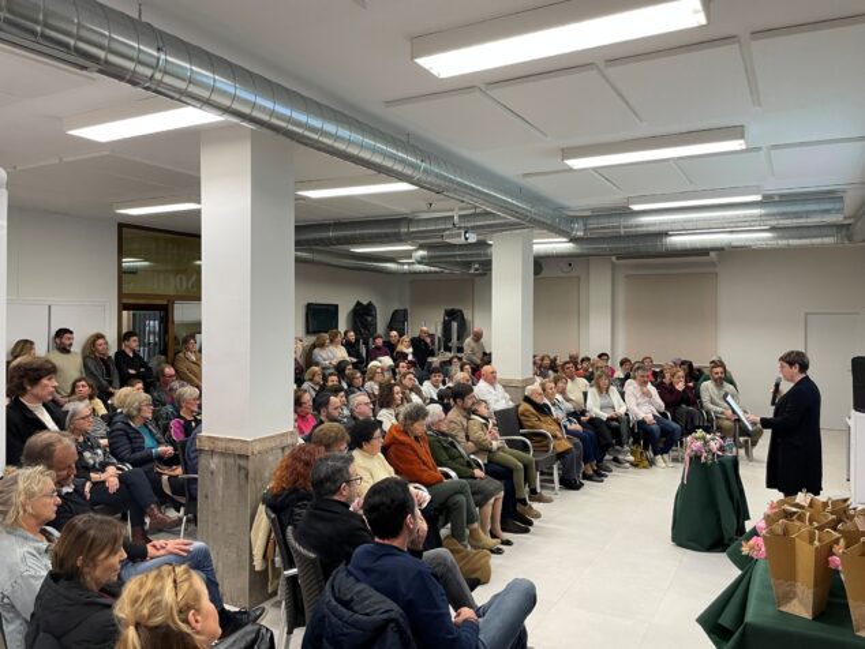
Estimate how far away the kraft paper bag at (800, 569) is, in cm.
197.3
